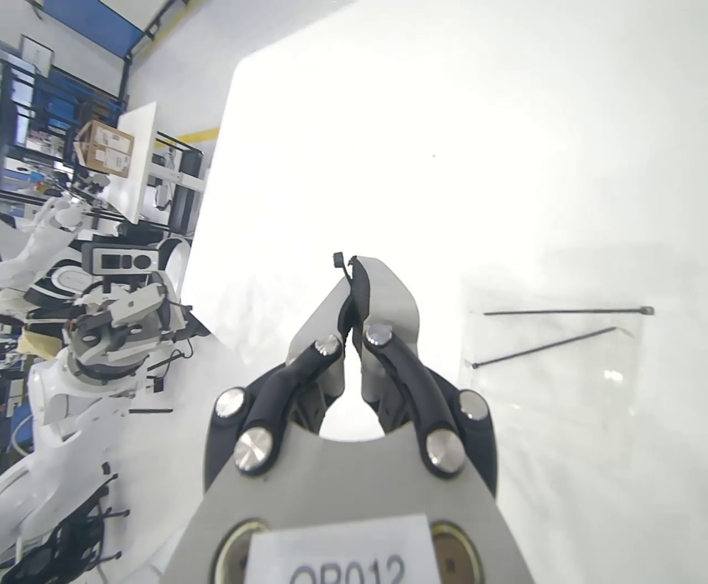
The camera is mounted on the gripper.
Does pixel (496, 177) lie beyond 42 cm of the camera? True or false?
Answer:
false
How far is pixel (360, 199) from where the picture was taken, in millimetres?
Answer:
The camera is 315 mm from pixel (360, 199).
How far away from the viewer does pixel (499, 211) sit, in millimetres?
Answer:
Looks like 224 mm.
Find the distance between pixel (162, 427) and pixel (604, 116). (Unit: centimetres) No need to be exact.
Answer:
About 309 cm, straight-line.
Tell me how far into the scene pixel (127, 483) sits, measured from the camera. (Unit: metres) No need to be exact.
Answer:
2.54 m or so.
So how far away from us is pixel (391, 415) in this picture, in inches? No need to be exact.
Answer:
Somewhere near 3 in.
